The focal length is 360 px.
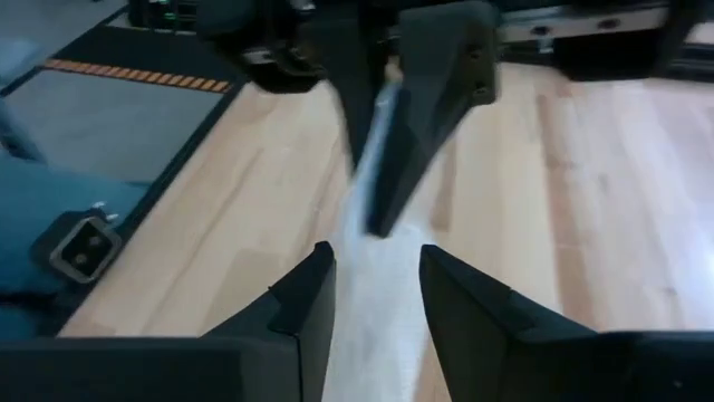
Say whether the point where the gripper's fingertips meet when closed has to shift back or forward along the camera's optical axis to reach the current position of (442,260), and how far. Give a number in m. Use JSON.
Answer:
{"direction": "back", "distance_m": 0.018}

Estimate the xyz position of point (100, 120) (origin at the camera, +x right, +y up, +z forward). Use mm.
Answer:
(-1213, 372, 1711)

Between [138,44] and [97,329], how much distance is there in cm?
244.4

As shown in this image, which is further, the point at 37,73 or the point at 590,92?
the point at 37,73

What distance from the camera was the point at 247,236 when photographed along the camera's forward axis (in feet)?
1.122

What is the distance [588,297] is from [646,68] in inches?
8.74

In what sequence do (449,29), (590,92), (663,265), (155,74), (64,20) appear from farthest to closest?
(64,20) > (155,74) > (590,92) > (663,265) > (449,29)

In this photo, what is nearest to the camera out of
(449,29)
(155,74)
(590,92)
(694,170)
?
(449,29)

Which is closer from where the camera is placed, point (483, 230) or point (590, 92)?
point (483, 230)

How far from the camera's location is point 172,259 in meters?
0.328

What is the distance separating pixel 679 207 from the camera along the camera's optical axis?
0.348 meters

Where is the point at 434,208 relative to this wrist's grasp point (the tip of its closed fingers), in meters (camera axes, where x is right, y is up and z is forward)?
(0.068, 0.009, 0.248)

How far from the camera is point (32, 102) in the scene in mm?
1826

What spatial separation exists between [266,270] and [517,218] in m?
0.240

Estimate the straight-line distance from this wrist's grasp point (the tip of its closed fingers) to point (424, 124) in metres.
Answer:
0.048

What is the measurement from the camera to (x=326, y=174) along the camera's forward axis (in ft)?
1.283

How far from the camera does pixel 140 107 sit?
176.2 centimetres

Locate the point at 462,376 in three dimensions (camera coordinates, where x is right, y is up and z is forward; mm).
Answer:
(23, -38, 77)

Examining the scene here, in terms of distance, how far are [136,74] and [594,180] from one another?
224.8 cm

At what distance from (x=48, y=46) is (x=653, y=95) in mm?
2977

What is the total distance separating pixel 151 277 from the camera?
1.036ft

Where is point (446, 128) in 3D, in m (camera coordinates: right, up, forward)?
(0.037, 0.028, 0.145)

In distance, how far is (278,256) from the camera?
1.072 ft

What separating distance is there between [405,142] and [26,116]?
7.608ft

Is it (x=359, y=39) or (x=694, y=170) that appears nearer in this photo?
(x=359, y=39)

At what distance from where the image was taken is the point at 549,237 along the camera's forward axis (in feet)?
1.088

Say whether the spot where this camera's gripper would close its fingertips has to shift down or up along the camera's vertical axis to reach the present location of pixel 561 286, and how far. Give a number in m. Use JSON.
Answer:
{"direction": "down", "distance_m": 0.055}
